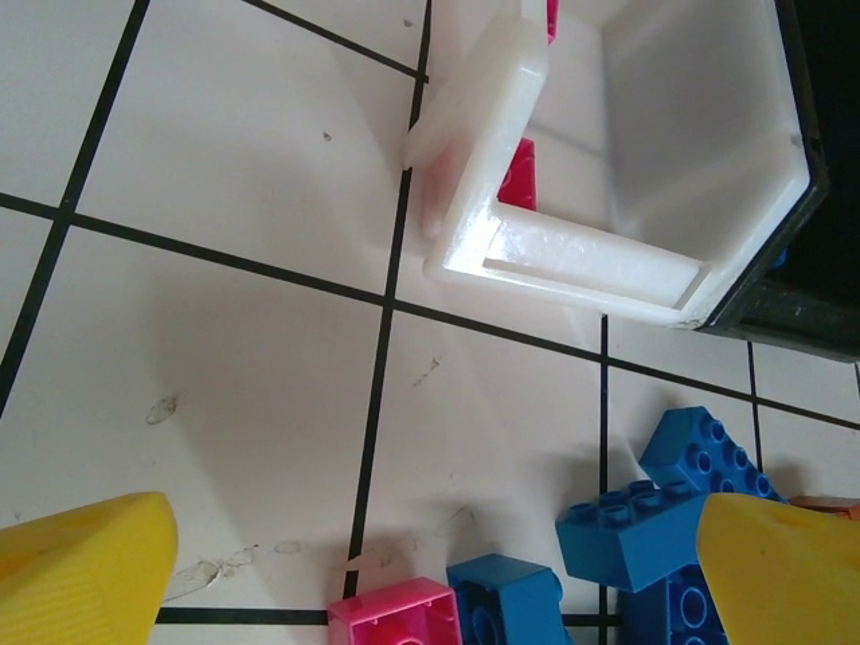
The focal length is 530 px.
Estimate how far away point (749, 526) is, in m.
0.081
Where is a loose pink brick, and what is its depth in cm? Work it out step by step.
Pixel: (398, 613)
Edge pixels: (328, 610), (457, 610)
Apparent span = 457 - 328 = 129 px
True span ≈ 3.6 cm
Depth = focal length × true span / apparent span = 530 × 3.6 / 129 = 14.8 cm
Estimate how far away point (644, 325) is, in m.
0.242
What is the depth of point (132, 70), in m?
0.166
